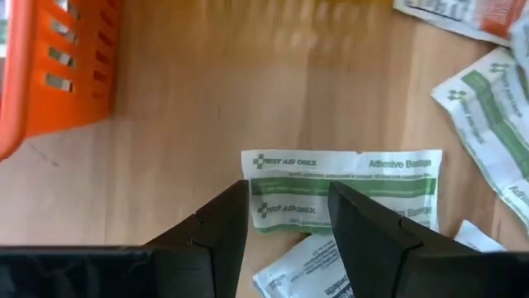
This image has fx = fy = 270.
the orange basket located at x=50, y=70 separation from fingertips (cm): 8.7
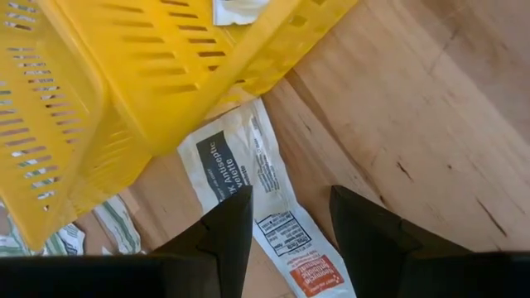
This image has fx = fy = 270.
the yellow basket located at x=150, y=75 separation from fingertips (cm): 6.8
